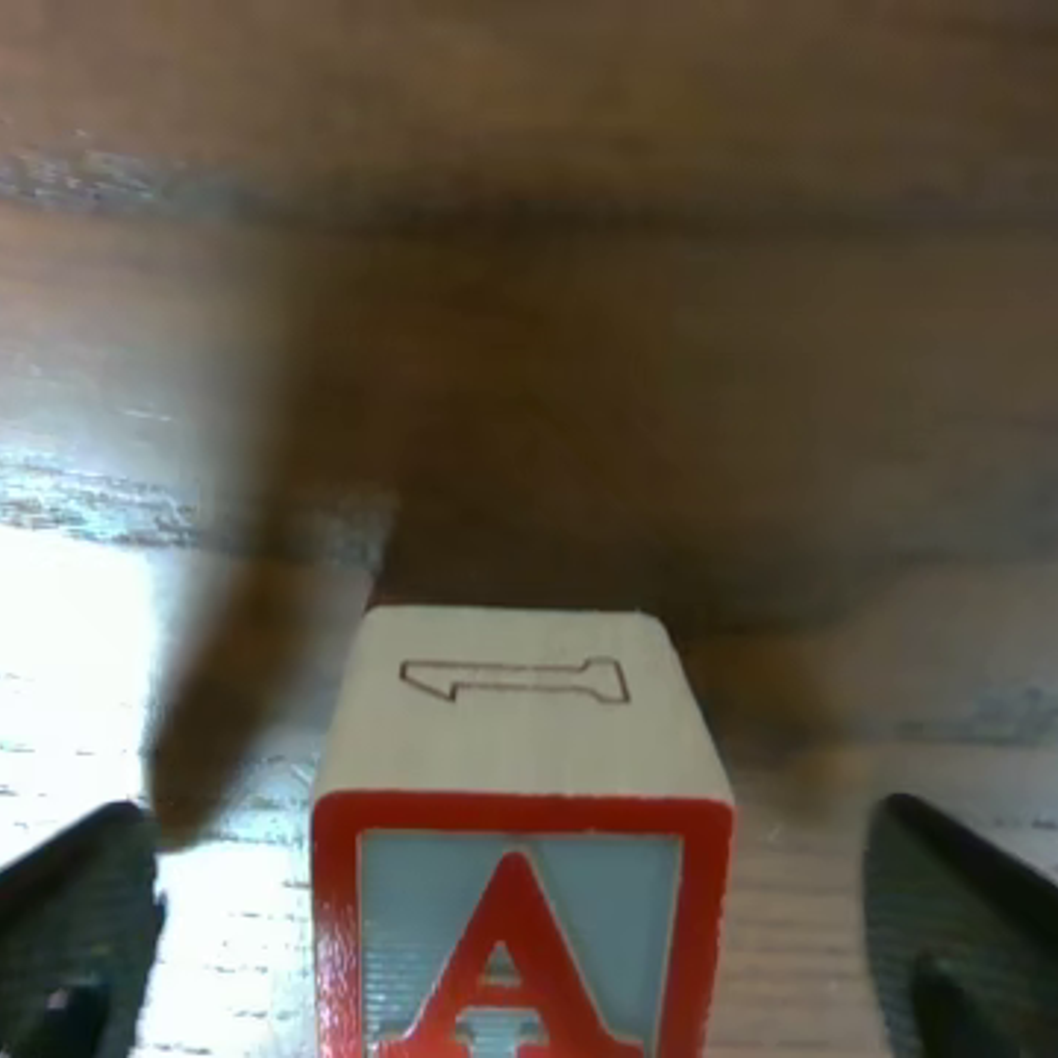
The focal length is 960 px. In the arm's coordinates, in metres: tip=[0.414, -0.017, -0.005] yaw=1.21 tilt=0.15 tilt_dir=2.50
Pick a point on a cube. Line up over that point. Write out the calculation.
Cube: at (524, 880)
Going straight down, the gripper lands at: (489, 831)
Error right in the picture ≈ 0.002 m
Error up in the picture ≈ 0.018 m (measured parallel to the ground, though from here the point appears below the landing spot)
Picture right, in the arm's axes = (cos(yaw), sin(yaw)) = (cos(1.21), sin(1.21)) = (0.353, 0.936)
Picture up, in the arm's axes = (-sin(yaw), cos(yaw)) = (-0.936, 0.353)
Move = error right × picture right + error up × picture up = 0.002 × (0.353, 0.936) + 0.018 × (-0.936, 0.353) = (-0.016, 0.008) m
New position = tip + move = (0.414, -0.017) + (-0.016, 0.008) = (0.398, -0.009) m
Length of the move = √((-0.016)² + 0.008²) = 0.018 m
Lined up to begin with (within 0.02 m)? 0.018 < 0.02, so yes
